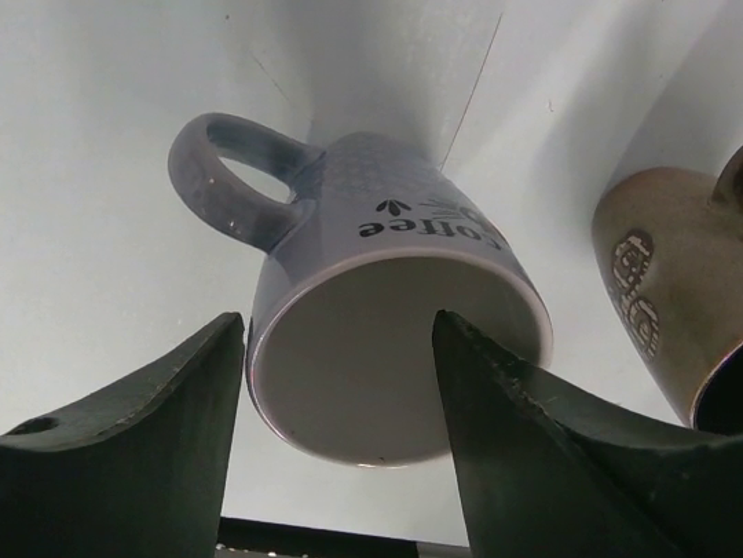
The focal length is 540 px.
(1) To move the handle located at (235, 210) toward the middle of the image, do I slide it left or right?
A) right
B) left
Solution: A
(2) If the handle located at (235, 210) tows the brown flowered mug located at (685, 239) behind it, which way is the pair heading in the image, right or left?
A) right
B) left
Solution: B
